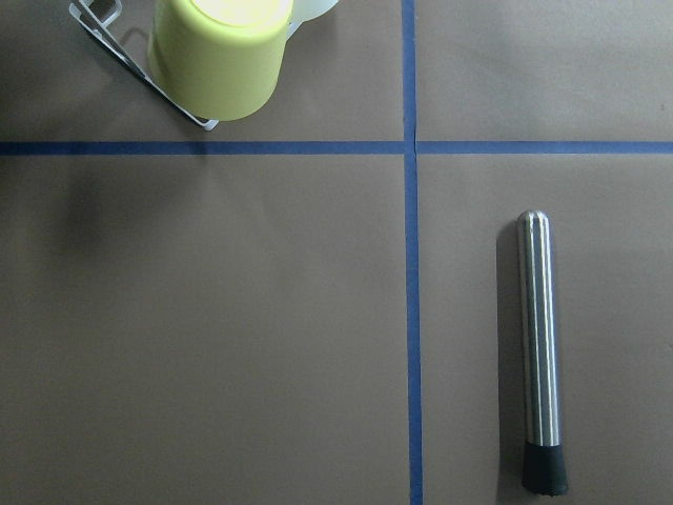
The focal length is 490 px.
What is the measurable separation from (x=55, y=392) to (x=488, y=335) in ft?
1.069

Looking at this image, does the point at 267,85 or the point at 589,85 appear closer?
the point at 267,85

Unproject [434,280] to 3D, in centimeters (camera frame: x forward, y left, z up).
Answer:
(37.5, -7.5, -1.9)

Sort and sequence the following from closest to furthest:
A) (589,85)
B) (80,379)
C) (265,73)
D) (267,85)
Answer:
(265,73)
(267,85)
(80,379)
(589,85)

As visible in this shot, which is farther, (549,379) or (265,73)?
(549,379)

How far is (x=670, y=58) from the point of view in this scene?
0.390 metres

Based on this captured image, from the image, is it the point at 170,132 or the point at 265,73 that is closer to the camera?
the point at 265,73

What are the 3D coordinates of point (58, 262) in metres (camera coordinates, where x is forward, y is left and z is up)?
(0.360, 0.205, -0.005)

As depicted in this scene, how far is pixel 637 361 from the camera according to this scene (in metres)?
0.384

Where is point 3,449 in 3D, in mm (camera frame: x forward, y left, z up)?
(354, 243, -142)

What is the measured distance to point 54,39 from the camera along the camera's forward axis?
363mm

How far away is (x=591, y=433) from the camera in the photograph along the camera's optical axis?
0.381 m

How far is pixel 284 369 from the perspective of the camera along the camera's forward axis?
36.8 centimetres

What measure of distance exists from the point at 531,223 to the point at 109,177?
319 mm

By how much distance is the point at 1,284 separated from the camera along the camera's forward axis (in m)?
0.357

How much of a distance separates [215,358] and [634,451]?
334mm

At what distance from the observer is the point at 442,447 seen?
1.220 feet

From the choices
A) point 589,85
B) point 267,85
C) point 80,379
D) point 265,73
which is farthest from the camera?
point 589,85

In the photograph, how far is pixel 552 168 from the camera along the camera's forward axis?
383mm

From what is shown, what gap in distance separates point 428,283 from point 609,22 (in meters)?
0.255

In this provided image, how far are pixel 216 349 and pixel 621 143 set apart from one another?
0.355m

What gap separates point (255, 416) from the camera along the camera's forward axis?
1.199 ft

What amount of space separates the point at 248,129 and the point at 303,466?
10.11 inches
